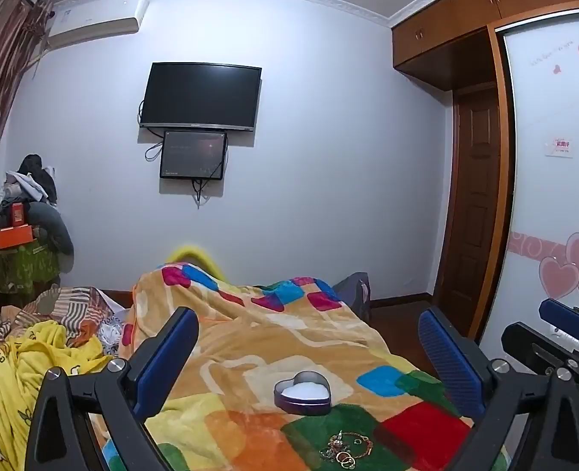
The estimated depth of the colourful patchwork blanket at (264, 344) from the camera is 0.56 metres.
The estimated depth of the spot at (180, 142) from the camera is 1.41 metres.
In the real scene, the TV at (200, 96) and the open purple heart-shaped tin at (302, 391) are separated by 1.59 metres, point to point.
From the spot at (211, 274) to the colourful patchwork blanket at (264, 344) it is 1.18 metres.
